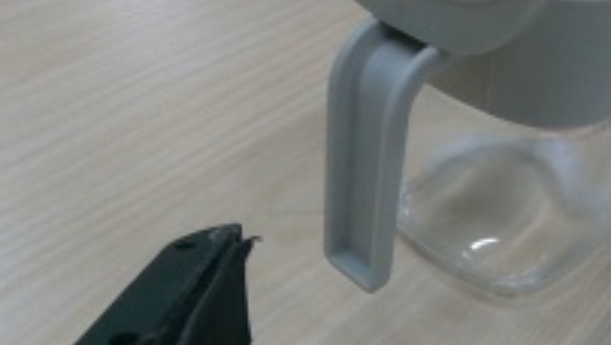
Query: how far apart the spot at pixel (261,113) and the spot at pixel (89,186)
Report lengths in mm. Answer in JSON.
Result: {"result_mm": 77}
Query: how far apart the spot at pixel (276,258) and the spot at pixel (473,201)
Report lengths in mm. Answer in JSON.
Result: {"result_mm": 77}
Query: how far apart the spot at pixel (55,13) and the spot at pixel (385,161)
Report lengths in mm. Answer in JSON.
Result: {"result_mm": 288}
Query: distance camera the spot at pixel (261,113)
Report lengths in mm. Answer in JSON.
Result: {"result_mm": 298}
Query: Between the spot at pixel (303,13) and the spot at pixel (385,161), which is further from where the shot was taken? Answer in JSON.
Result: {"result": "spot at pixel (303,13)"}
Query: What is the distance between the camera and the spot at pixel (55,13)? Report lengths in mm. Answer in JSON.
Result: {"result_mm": 386}
